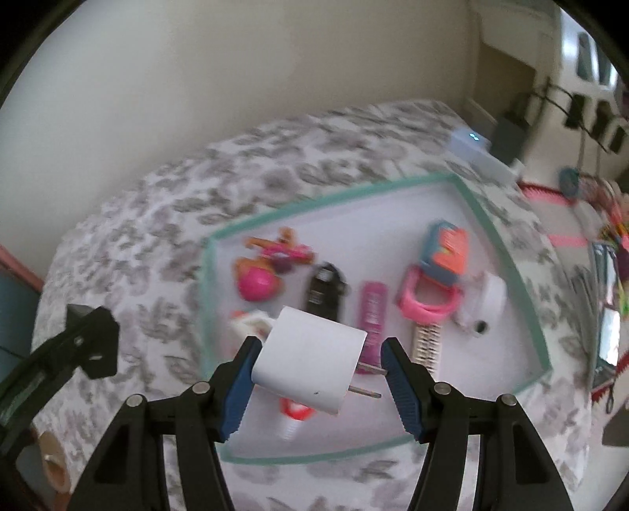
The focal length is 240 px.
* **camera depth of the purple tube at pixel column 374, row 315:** 7.8 inches
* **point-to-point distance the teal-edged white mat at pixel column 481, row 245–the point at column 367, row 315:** 5.9 inches
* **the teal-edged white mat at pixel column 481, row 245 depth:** 8.5 inches
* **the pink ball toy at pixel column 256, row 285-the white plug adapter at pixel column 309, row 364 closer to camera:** the white plug adapter
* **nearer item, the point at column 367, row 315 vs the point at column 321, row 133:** the point at column 367, row 315
